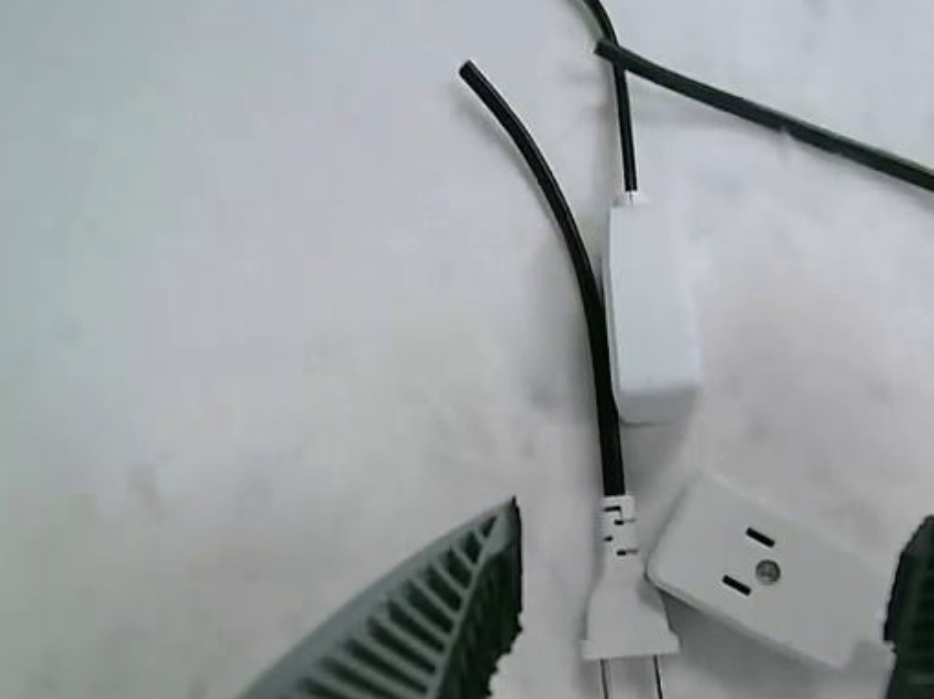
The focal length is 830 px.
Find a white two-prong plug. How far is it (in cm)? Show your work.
Pixel: (626, 606)
Endpoints: (585, 624), (660, 601)
Apparent size = √((660 − 585)² + (624 − 601)²) = 78 px
Actual size ≈ 1.8 cm
Depth = focal length × actual size / apparent size = 830 × 1.8 / 78 = 19.2 cm
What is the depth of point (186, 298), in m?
0.207
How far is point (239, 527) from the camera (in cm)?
20.2
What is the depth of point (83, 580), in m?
0.204
